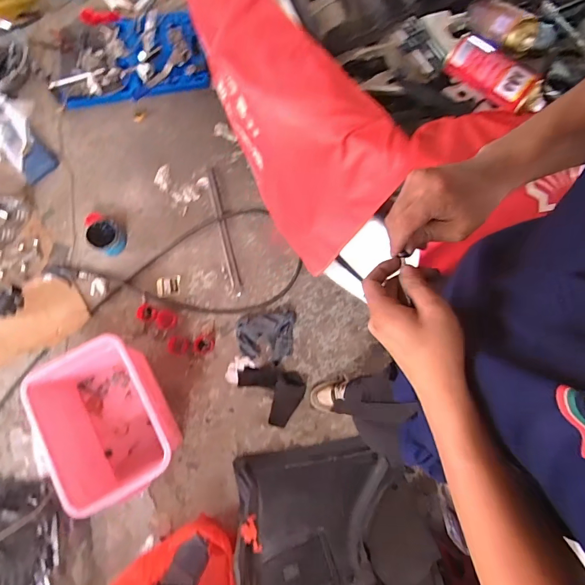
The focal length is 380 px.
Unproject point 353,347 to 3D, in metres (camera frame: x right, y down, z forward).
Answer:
(0.246, 0.221, 1.539)

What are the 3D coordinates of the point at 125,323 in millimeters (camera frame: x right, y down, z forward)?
(-687, 126, 1569)

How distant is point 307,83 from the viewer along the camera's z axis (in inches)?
31.08

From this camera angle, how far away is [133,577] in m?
1.206

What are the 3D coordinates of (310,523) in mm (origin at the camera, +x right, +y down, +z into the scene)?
(54, 708, 1172)

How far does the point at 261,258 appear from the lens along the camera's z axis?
164.9cm

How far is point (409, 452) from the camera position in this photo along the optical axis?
23.22 inches

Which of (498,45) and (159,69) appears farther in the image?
(159,69)

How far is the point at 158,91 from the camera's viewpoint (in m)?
1.868

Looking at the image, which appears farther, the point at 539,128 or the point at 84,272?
the point at 84,272

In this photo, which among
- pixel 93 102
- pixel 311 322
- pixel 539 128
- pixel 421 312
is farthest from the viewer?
pixel 93 102

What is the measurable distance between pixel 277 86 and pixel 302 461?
1.169 meters

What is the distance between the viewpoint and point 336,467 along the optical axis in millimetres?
1311

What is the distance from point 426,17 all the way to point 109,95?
1589 millimetres

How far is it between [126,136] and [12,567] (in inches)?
72.29

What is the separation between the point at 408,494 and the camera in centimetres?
122.8

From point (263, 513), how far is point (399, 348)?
1.100m

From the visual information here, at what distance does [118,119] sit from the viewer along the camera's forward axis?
6.147ft

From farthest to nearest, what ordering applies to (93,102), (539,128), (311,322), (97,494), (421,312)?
(93,102) > (311,322) > (97,494) > (539,128) > (421,312)

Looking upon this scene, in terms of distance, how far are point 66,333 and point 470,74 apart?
5.189 feet

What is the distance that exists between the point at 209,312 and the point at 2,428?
3.025ft

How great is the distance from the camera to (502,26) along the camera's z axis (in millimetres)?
722

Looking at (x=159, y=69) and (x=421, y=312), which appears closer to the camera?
(x=421, y=312)
